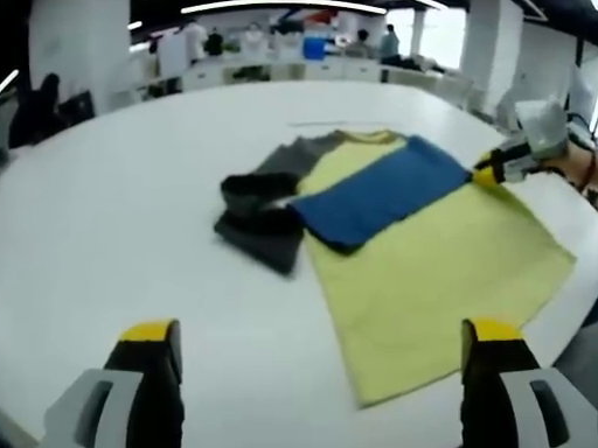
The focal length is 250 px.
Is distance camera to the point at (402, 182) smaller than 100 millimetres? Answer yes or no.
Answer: No.
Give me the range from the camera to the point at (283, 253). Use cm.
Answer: Around 22.9 centimetres.
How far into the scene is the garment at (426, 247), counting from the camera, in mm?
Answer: Around 236 millimetres.
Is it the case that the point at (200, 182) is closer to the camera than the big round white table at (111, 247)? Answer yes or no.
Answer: No.
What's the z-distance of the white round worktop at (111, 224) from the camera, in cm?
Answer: Around 26.6 centimetres.
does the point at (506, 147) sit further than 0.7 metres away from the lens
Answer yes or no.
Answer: No.
